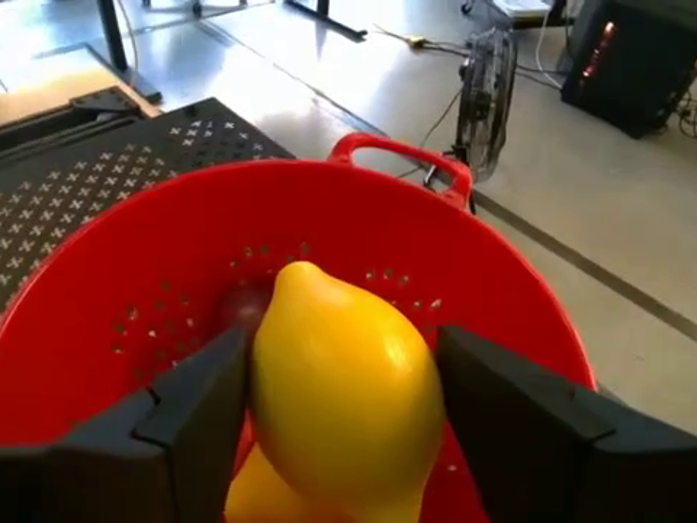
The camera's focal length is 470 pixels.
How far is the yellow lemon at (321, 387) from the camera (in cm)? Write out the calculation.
Actual span: about 4.0 cm
Edges: (253, 362), (441, 431)
Apparent span = sqrt((441 - 253)^2 + (431 - 362)^2) = 200 px
Distance from the camera = focal length * actual span / apparent span = 470 * 4.0 / 200 = 9.4 cm
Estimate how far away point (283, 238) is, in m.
0.181
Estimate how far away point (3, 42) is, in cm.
249.6
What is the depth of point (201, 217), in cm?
16.8
